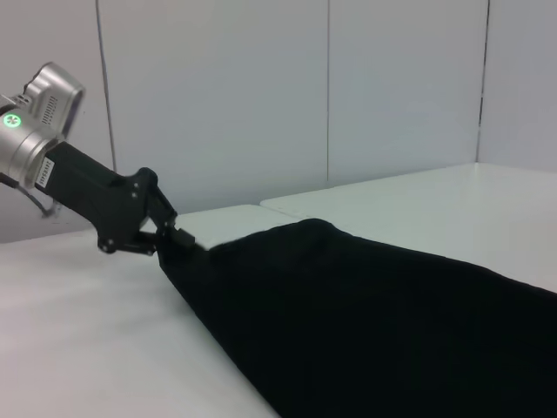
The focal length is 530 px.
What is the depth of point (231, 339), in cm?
39.9
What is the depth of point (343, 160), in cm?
100.3
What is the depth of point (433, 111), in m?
1.082
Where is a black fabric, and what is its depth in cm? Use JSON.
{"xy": [341, 324], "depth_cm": 41.5}
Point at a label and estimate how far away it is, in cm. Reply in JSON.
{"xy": [47, 167], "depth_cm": 47.2}
